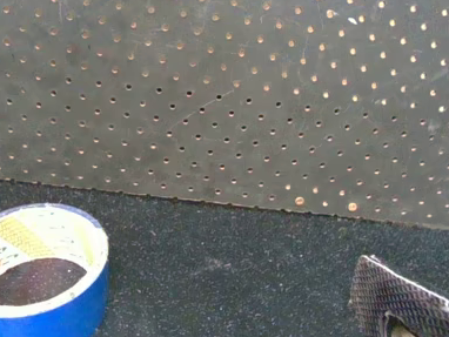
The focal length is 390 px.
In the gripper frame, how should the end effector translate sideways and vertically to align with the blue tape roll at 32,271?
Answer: 10.6 centimeters left; 13.7 centimeters down
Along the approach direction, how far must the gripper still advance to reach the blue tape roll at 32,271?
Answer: 12.5 centimeters
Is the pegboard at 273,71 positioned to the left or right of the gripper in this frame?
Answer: Right
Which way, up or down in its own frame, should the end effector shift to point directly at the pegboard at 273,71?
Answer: Down
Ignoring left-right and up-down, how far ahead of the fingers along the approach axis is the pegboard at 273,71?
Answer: 24.7 centimeters
